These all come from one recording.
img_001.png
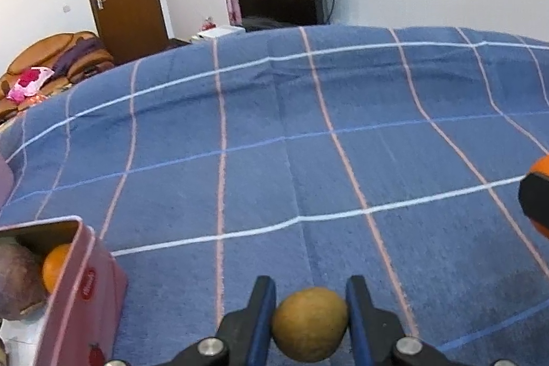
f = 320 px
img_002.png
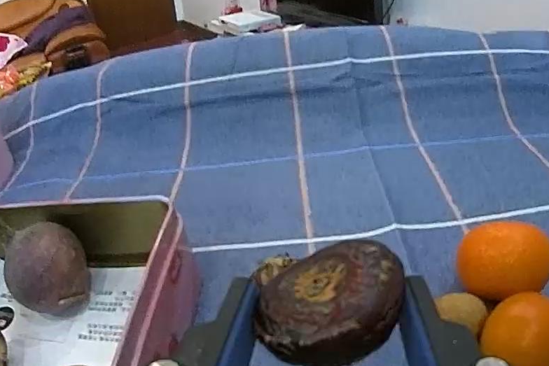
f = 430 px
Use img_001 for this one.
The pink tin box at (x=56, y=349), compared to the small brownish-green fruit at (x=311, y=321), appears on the left side in the image.
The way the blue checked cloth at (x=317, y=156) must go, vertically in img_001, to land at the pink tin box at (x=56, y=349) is down.
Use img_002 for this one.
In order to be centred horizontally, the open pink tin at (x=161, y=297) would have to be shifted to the right.
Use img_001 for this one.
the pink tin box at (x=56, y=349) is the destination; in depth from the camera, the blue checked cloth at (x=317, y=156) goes closer
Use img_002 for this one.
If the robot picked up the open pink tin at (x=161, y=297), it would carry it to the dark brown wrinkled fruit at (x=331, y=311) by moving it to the right in the frame.
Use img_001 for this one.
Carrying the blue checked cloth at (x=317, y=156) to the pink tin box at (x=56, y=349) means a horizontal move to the left in the frame.
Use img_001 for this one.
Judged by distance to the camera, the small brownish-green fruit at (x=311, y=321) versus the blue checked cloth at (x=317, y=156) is closer.
